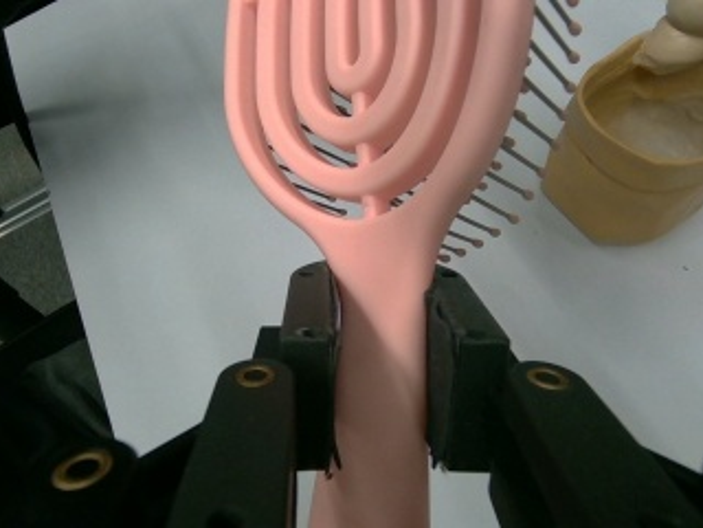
Is the spot at pixel [666, 394] farther from the camera than the spot at pixel [187, 346]?
A) Yes
B) No

B

Give me the depth of the spot at pixel [317, 405].
A) 0.6 inches
B) 2.6 inches
C) 0.3 inches
D) 1.2 inches

B

Which is more close to camera, the spot at pixel [671, 216] or the spot at pixel [135, 69]?
A) the spot at pixel [671, 216]
B) the spot at pixel [135, 69]

A

i need the depth for the spot at pixel [216, 350]
A) 18.9 inches
B) 5.8 inches
C) 10.4 inches

C

please estimate depth for the spot at pixel [317, 386]
A) 1.2 inches
B) 0.6 inches
C) 2.6 inches
D) 0.3 inches

C

